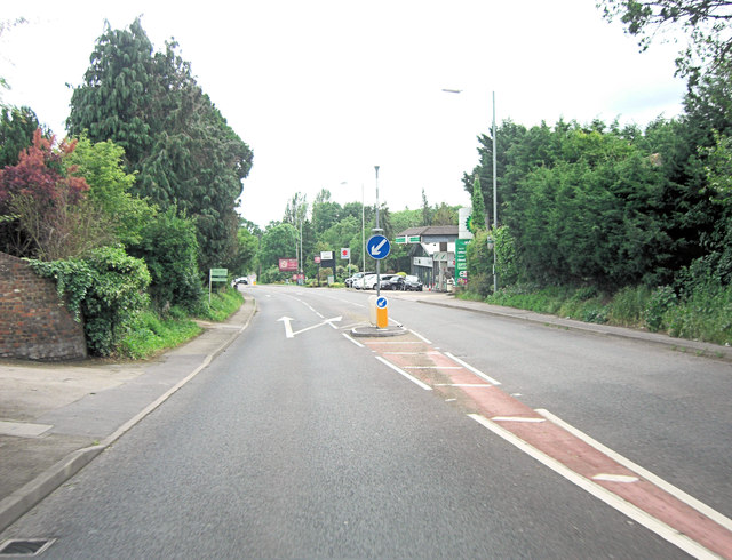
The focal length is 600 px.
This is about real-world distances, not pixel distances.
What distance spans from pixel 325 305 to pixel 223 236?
9.89m

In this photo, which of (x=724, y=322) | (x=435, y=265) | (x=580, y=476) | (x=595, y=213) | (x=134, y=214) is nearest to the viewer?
(x=580, y=476)

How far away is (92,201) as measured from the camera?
15.3m

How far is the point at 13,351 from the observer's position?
10.8m

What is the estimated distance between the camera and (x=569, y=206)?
21.8m

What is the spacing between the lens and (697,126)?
16.1 metres

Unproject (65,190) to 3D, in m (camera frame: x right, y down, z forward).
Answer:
(-6.72, -2.01, 13.38)

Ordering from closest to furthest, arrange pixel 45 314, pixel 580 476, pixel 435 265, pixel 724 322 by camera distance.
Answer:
pixel 580 476, pixel 45 314, pixel 724 322, pixel 435 265

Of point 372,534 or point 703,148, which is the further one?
point 703,148

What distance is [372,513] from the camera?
4.25 meters

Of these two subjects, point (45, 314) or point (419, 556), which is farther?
point (45, 314)

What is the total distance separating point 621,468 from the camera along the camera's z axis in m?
5.21

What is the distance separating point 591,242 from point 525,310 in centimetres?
695

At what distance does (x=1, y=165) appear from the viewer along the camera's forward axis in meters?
15.5

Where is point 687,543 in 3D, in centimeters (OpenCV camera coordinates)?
(199, 163, 368)

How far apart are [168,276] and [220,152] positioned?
419 inches

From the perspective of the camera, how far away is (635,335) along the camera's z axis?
15852 millimetres

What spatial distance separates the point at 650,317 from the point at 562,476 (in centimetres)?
1363

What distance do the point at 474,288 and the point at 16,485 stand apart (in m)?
33.0

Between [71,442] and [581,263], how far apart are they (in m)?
19.0

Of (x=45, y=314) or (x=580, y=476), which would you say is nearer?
(x=580, y=476)

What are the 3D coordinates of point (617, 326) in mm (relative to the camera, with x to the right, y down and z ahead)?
(7860, 1450, 18703)

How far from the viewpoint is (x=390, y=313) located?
2714 cm
